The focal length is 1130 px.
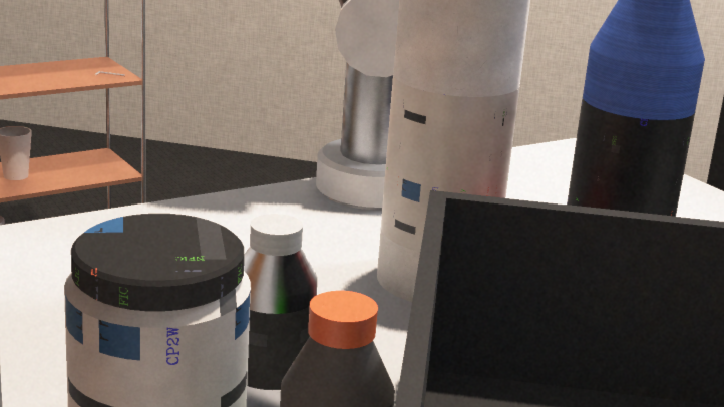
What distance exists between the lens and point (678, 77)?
736 millimetres

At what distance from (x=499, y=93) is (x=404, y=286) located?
155mm

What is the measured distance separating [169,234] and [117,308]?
0.172 feet

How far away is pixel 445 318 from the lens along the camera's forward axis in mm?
699

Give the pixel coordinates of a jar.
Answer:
(156, 334)

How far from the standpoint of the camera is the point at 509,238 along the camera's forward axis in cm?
67.5

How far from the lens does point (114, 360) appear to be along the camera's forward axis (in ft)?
1.617

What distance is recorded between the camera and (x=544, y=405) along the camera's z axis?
0.685 metres

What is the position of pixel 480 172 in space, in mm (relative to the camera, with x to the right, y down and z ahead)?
(81, -21, 771)

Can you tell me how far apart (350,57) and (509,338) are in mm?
315

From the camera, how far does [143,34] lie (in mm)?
2277

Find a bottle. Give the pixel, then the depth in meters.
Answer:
[338,380], 0.490 meters

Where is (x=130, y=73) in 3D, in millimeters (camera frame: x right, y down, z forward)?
(-482, -271, 2357)

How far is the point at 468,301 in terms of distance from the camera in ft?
2.275

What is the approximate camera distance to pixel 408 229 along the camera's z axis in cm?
79.1

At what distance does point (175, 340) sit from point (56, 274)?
348 mm
